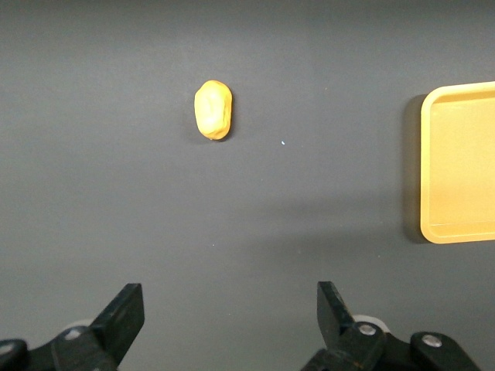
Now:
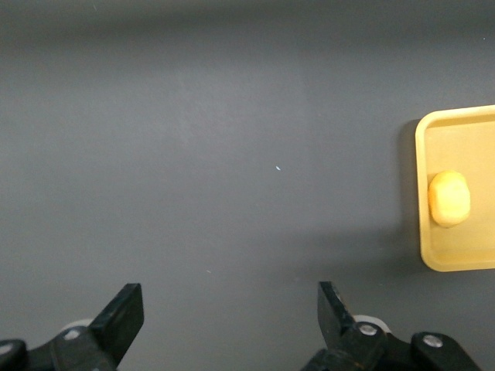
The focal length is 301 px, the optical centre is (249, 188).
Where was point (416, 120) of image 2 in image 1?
[422, 96]
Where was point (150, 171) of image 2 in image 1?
[152, 145]
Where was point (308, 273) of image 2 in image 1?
[310, 246]
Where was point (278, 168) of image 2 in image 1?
[283, 142]
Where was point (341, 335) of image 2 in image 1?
on the gripper
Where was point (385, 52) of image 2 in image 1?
[394, 24]
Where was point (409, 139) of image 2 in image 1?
[414, 114]
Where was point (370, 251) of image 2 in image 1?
[372, 225]
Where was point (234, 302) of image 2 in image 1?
[238, 275]
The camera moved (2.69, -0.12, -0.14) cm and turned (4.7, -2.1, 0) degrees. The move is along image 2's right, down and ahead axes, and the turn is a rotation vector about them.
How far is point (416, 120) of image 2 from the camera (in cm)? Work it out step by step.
In image 1: (422, 96)
Lens distortion: small
With the camera's turn undone = (422, 96) rotated by (-4.7, 2.1, 0) degrees = (433, 121)
Shift in x = 433 - 416 = 17 px
Pixels from centre = 433 - 249 = 184 px
Depth = (focal length * move right - pixels from centre * move ahead) / shift = (301 * 2.69 - 184 * (-0.14)) / 17 = (809.69 - (-25.76)) / 17 = 835.45 / 17 = 49.1 cm
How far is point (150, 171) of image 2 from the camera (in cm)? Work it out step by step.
In image 1: (152, 145)
Lens distortion: small
With the camera's turn undone = (152, 145) rotated by (-4.7, 2.1, 0) degrees = (165, 170)
Shift in x = 165 - 150 = 15 px
Pixels from centre = 165 - 249 = -84 px
Depth = (focal length * move right - pixels from centre * move ahead) / shift = (301 * 2.69 - (-84) * (-0.14)) / 15 = (809.69 - 11.76) / 15 = 797.93 / 15 = 53.2 cm
